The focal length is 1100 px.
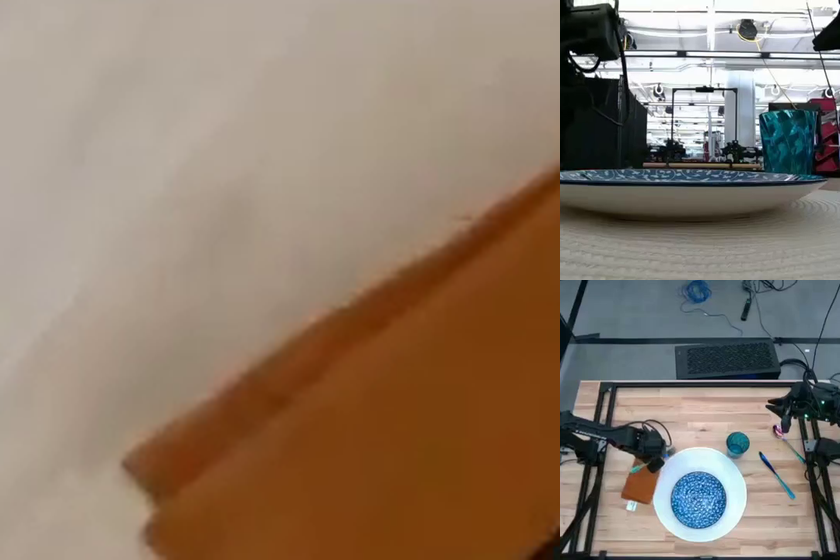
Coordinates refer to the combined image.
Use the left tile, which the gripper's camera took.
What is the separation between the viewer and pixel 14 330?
154 millimetres

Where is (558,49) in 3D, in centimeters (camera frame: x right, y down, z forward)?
(3.2, -2.7, 12.8)

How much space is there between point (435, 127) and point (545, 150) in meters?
0.013

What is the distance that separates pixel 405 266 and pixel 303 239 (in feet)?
0.043

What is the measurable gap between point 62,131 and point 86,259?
0.052ft

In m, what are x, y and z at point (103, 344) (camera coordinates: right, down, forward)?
(-0.021, 0.008, 0.150)

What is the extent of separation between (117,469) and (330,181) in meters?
0.047

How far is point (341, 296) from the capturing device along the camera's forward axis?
139 millimetres

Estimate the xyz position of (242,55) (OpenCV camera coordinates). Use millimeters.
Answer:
(-4, -27, 140)

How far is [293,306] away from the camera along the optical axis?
0.464 ft

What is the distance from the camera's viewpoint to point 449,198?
0.134m

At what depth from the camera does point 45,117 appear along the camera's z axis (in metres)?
0.149

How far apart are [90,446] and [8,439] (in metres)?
0.011

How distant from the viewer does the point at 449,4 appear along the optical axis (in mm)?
132

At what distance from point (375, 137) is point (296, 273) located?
1.9 cm

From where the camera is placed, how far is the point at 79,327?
5.93 inches

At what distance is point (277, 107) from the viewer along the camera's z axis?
140 mm

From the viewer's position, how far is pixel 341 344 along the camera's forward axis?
13.9 centimetres
